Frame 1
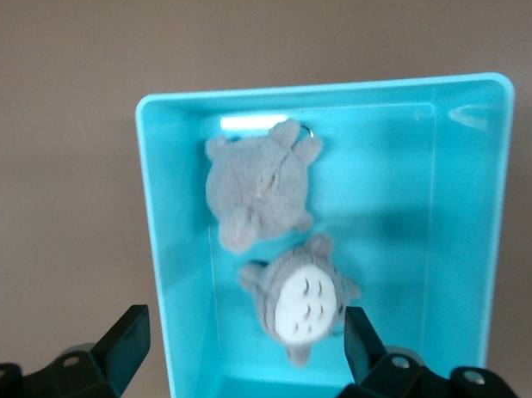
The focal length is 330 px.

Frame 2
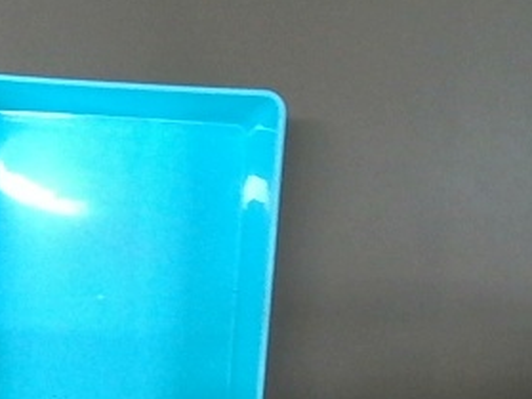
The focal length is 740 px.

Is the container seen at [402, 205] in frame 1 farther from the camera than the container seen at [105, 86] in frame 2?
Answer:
No
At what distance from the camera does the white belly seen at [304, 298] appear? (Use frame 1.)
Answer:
10.9 inches
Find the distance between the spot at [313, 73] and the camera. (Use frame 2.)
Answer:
25.0 inches
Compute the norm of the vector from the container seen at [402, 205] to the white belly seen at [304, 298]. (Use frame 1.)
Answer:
5.1 inches
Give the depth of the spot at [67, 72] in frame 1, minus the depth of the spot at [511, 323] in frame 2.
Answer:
-12.6 inches
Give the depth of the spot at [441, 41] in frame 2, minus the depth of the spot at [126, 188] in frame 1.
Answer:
11.9 inches
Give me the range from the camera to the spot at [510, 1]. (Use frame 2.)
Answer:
26.2 inches
